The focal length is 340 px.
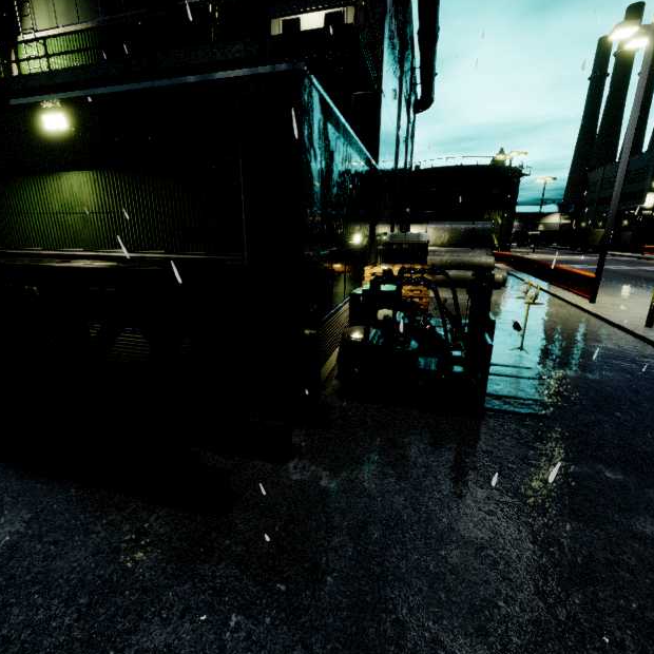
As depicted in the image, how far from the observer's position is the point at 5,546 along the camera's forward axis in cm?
331

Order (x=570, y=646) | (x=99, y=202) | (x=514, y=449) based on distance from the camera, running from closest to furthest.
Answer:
1. (x=570, y=646)
2. (x=514, y=449)
3. (x=99, y=202)

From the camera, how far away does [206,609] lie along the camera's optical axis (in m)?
2.78

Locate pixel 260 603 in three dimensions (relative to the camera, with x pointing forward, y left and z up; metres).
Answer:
(2.82, 0.56, -2.32)

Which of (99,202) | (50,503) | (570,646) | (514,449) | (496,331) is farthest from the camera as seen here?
(496,331)

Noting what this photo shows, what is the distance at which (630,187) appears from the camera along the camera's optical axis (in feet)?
181

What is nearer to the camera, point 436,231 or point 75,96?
point 75,96

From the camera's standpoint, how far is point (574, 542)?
341 cm

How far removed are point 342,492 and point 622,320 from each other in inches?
502

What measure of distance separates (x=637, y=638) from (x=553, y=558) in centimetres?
70

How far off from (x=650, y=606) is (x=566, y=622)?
0.80 metres

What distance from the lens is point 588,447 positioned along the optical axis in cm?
493

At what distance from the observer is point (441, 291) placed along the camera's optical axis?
17.9 meters

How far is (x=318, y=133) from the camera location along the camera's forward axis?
5.36 m

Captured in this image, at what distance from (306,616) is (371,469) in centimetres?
192

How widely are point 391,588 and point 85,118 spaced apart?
800 centimetres

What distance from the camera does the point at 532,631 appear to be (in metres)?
2.65

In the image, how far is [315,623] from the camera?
8.79ft

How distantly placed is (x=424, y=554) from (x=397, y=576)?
38 centimetres

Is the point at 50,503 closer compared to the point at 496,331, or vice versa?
the point at 50,503

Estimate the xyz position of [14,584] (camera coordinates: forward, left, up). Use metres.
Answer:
(2.95, 2.75, -2.27)

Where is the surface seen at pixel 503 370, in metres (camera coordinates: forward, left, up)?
(7.66, -4.01, -0.99)

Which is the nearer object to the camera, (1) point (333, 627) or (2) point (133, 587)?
(1) point (333, 627)
